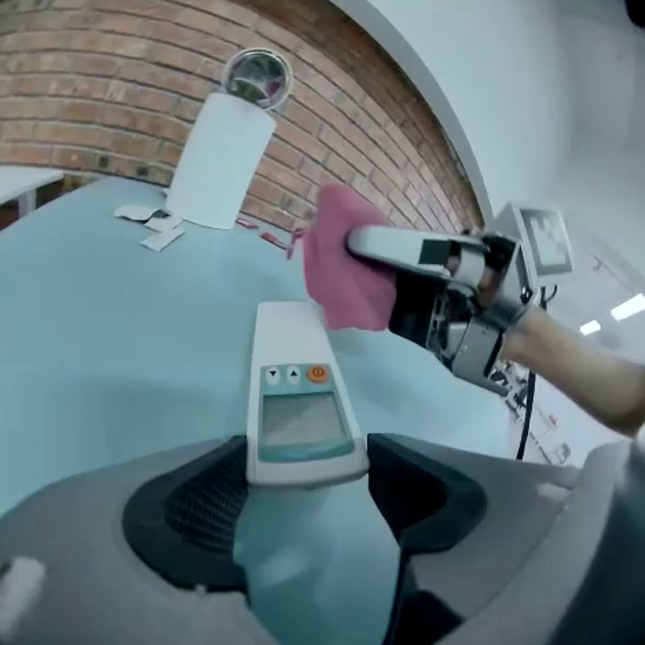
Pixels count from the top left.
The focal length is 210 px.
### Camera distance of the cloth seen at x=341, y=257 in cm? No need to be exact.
16 centimetres.

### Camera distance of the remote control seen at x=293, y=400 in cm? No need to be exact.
10 centimetres.

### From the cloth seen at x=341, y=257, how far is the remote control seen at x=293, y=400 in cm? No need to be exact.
12 centimetres.

